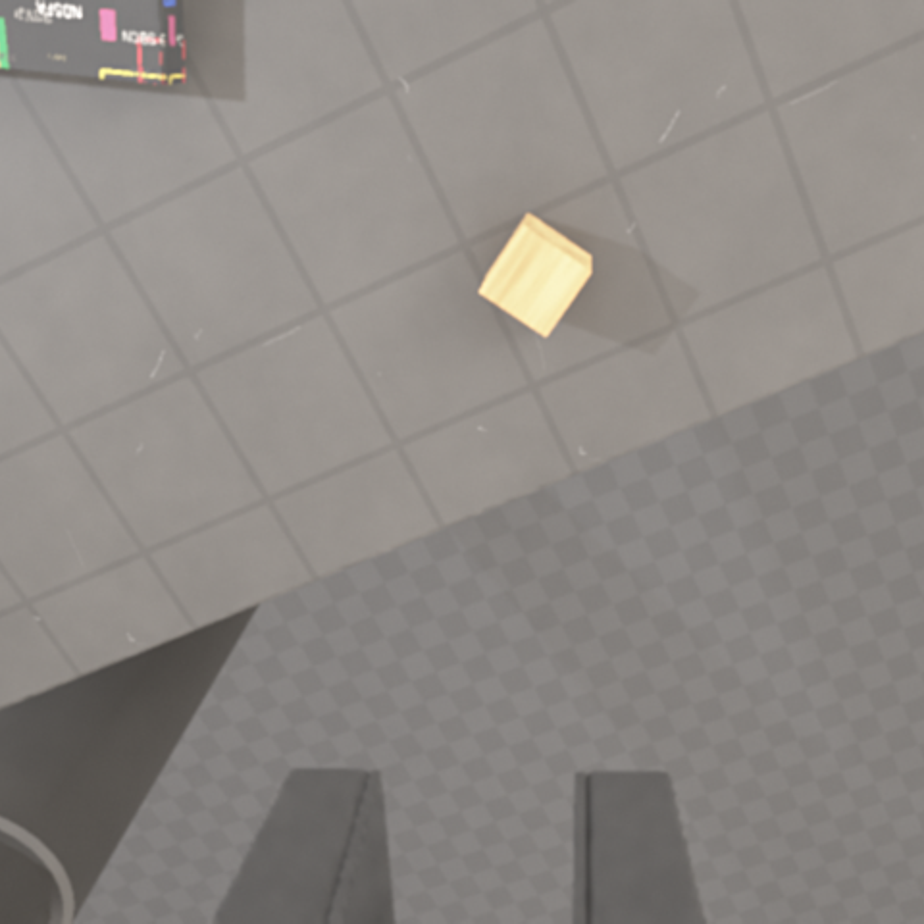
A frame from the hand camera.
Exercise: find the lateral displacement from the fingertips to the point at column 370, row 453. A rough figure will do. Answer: 7 centimetres left or so.
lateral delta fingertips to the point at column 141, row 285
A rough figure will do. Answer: My estimate is 15 centimetres left.
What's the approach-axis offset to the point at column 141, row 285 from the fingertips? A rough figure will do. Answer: Around 29 centimetres forward.
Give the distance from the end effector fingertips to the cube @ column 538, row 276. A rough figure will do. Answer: My estimate: 26 centimetres.
